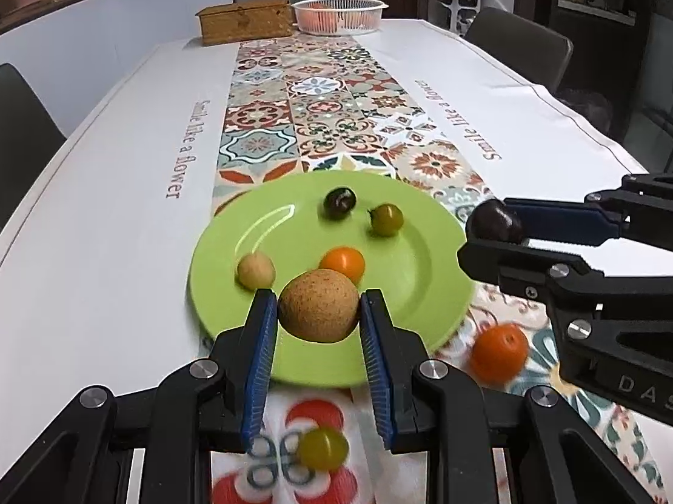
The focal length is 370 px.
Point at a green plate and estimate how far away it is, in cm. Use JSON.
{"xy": [407, 278], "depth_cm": 28.1}
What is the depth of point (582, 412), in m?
0.18
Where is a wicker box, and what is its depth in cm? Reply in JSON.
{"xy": [245, 21], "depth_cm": 91.7}
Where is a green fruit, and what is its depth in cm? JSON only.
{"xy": [322, 448], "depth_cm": 16.9}
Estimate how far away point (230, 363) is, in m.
0.08
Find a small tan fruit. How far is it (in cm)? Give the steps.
Location: (256, 271)
Edges: (235, 276), (273, 267)
Apparent size = √((273 − 235)² + (276 − 267)²) = 39 px
Physical size ≈ 3.0 cm
Distance = focal length × physical size ÷ apparent size = 370 × 3.0 ÷ 39 = 28.5 cm
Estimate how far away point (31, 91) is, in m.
0.86
